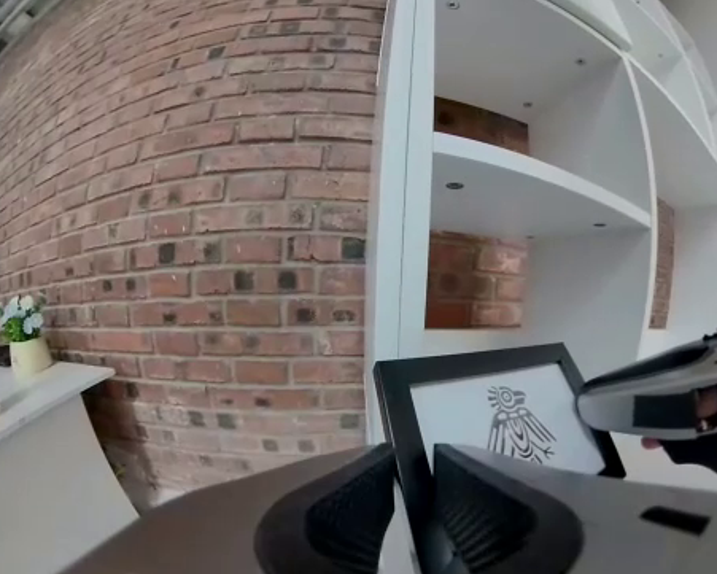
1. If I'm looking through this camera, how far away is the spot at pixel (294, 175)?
About 44.9cm
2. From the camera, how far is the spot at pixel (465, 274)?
About 45.9cm
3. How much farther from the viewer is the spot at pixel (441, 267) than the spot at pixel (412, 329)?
About 31.4cm
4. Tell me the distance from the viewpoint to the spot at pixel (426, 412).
About 10.6cm
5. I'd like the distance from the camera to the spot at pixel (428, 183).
About 14.0cm
